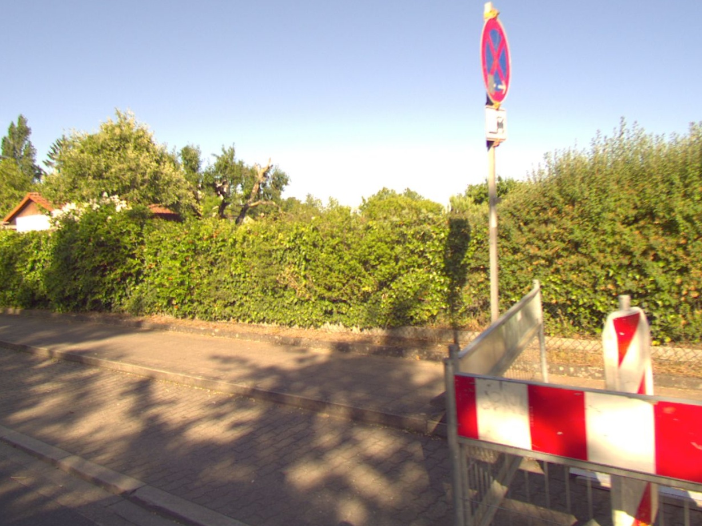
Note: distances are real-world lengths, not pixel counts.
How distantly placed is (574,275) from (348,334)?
2893 mm

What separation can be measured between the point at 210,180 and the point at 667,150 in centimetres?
1333

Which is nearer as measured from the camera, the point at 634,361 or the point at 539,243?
the point at 634,361

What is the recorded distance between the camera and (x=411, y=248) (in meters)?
7.42

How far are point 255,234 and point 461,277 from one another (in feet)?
10.6

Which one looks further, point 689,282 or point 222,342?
point 222,342

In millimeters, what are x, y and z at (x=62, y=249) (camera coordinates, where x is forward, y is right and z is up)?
(11083, -5902, 268)

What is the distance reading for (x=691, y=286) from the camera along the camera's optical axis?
5653mm

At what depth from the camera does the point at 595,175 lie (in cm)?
597

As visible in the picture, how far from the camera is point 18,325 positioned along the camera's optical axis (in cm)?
1067

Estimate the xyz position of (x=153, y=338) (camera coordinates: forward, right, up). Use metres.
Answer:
(8.63, -3.09, -1.16)

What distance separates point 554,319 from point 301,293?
3.37 meters

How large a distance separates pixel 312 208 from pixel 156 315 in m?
3.90

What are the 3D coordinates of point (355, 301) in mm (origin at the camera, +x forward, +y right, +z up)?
(7666, 39, -494)

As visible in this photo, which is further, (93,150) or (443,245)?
(93,150)

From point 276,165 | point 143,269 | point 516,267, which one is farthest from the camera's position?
point 276,165

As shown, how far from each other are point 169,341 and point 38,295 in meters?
5.55

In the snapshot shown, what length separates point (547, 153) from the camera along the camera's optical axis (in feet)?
19.8

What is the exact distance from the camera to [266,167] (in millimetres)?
20805

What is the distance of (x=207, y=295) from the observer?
9.13 meters

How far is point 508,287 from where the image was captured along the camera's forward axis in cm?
650

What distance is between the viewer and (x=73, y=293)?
1115cm

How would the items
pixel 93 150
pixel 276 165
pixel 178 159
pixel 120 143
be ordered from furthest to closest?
pixel 276 165 → pixel 178 159 → pixel 120 143 → pixel 93 150
